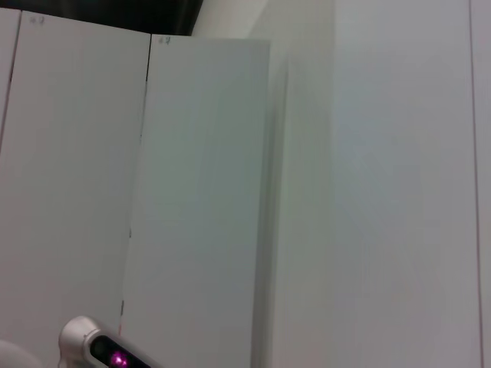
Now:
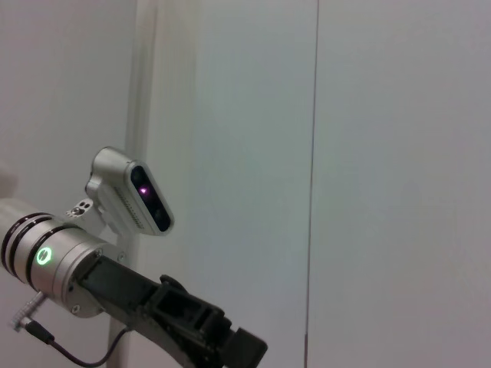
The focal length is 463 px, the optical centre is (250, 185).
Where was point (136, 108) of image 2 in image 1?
[274, 169]
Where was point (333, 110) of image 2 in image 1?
out of view
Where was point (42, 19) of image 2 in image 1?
[188, 93]
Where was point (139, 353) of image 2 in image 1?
out of view
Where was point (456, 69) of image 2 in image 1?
out of view
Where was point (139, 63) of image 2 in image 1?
[275, 125]
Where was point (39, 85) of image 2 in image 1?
[186, 152]
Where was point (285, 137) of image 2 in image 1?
[446, 202]
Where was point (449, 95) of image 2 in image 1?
out of view
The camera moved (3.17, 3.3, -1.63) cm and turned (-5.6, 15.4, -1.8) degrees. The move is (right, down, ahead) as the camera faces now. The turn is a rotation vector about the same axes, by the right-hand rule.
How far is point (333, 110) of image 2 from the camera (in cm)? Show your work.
Same point in image 1: out of view, so can't triangulate
Depth ≈ 58.3 cm
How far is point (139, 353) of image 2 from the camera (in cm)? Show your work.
Same point in image 1: out of view, so can't triangulate
Depth ≈ 108.1 cm
